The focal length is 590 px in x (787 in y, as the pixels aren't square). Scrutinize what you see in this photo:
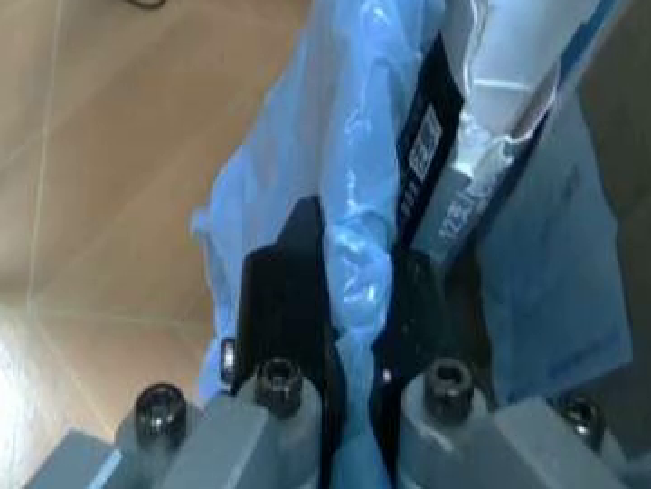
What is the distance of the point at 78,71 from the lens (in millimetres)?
851

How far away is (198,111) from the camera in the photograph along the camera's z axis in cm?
91.1

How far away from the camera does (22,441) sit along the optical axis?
28.25 inches

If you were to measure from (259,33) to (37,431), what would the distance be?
1.896ft

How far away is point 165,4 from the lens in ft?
3.05

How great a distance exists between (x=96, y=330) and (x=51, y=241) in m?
0.11

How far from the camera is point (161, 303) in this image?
82.5cm

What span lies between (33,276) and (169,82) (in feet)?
0.99

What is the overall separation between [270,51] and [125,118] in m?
0.26

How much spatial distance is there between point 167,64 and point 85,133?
155mm

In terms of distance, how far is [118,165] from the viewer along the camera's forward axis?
0.84 meters

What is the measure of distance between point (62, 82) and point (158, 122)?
14.5cm

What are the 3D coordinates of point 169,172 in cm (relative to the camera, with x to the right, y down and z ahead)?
(-23.7, -8.1, 87.2)

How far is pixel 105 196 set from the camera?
0.83m

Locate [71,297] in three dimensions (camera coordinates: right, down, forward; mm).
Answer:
(-348, 55, 779)

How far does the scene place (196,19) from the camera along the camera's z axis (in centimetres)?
94.7

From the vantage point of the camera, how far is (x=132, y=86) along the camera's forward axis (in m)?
0.88

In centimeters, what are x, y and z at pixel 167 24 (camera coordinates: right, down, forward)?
(-25.5, -26.5, 92.4)
